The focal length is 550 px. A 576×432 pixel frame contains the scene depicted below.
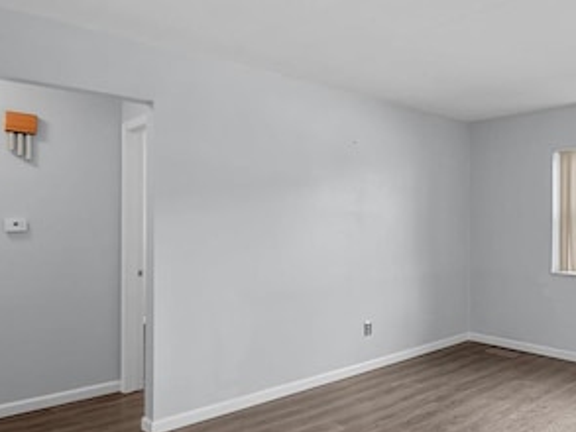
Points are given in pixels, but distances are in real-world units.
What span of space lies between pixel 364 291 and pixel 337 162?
1.19m

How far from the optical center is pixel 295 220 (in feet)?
14.7

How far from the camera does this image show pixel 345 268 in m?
4.81

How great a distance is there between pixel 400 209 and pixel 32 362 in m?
3.15

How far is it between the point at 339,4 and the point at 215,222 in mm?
1797

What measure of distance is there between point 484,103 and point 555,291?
6.42 ft

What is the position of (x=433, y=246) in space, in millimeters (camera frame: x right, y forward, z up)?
(1513, 5498, -317)

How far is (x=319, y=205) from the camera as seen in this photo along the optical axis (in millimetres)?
4640

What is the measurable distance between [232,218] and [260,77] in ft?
3.55

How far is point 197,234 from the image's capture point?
400 cm

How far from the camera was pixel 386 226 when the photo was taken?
5.12 m

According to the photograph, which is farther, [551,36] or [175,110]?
[175,110]

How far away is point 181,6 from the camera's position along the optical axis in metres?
3.16

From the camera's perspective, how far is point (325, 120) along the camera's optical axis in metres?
4.67

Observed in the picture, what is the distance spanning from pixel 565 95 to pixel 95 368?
4.47 metres

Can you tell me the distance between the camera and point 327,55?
3.83 meters

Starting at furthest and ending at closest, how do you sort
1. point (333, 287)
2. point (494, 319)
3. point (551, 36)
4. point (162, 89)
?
point (494, 319), point (333, 287), point (162, 89), point (551, 36)

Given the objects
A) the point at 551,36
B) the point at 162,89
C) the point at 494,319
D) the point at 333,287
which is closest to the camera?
the point at 551,36

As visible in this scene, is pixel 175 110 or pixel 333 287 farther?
pixel 333 287

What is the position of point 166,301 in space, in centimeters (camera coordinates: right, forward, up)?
(-74, 386, -56)

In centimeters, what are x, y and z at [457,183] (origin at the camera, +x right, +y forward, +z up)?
(184, 572, 35)

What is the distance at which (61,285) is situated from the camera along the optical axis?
464cm

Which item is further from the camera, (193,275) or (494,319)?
(494,319)
